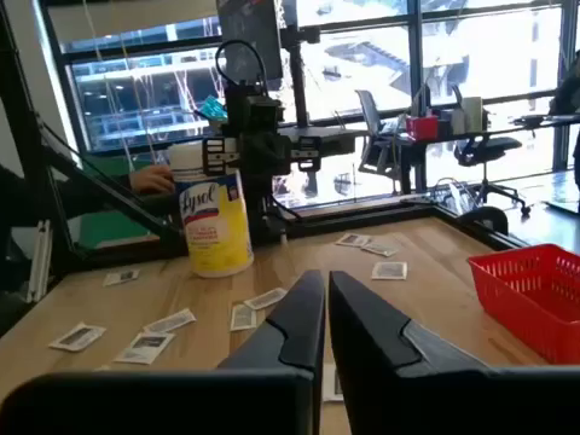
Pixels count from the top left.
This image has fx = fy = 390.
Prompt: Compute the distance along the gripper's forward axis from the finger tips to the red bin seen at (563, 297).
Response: approx. 28.4 centimeters

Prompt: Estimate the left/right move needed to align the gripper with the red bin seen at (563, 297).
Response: 29.4 centimeters right

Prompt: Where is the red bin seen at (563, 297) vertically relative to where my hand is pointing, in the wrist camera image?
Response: 18.1 centimeters down

